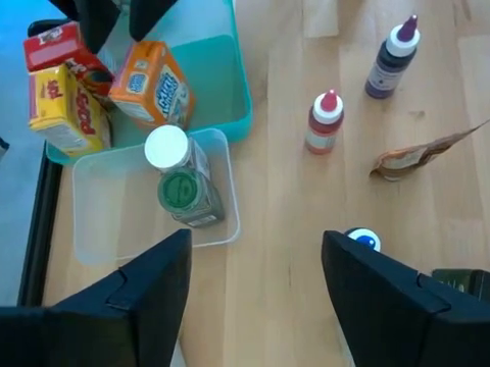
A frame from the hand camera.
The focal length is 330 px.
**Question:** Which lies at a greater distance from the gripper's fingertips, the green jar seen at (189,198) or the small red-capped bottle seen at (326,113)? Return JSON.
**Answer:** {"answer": "small red-capped bottle"}

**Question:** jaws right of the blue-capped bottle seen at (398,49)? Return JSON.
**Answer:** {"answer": false}

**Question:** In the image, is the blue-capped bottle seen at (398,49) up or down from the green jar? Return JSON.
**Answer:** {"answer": "up"}

